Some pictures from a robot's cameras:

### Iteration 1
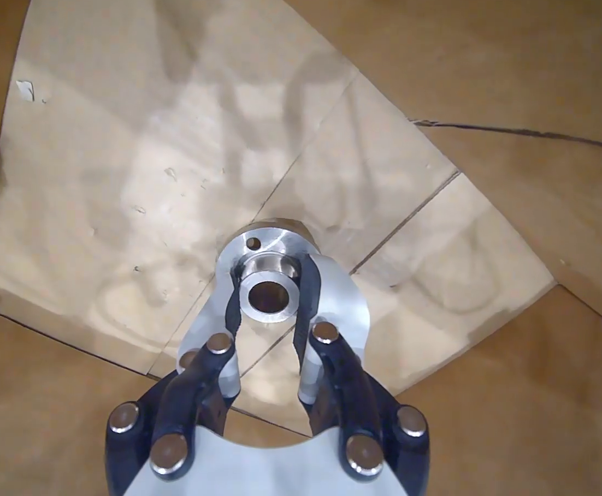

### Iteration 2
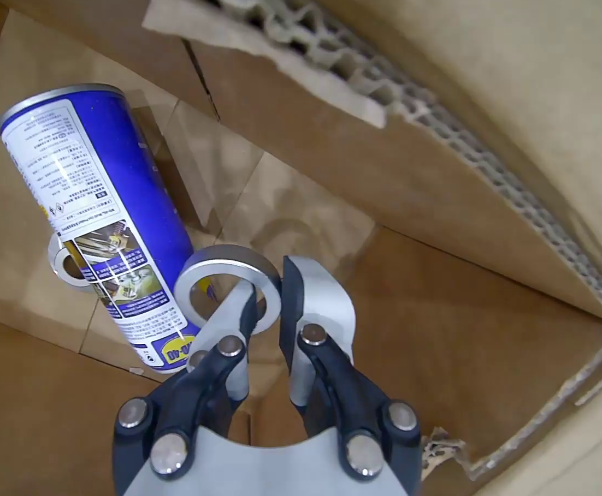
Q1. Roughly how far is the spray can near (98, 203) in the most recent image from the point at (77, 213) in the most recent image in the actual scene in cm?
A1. 1.1 cm

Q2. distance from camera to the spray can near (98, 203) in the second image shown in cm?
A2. 11.9 cm

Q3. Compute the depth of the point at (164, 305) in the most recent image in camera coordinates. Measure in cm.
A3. 14.3 cm

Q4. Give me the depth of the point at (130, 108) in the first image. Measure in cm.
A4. 10.7 cm

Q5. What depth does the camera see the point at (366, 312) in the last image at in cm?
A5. 19.5 cm

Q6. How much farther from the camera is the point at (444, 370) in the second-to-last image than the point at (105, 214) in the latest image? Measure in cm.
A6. 7.8 cm

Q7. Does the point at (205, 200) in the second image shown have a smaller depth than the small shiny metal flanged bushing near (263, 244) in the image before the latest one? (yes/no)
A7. no

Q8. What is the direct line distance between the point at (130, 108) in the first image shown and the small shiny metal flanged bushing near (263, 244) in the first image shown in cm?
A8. 8.3 cm

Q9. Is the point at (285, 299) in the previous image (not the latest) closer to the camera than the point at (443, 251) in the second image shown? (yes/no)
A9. yes

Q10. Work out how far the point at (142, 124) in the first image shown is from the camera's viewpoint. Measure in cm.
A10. 11.0 cm

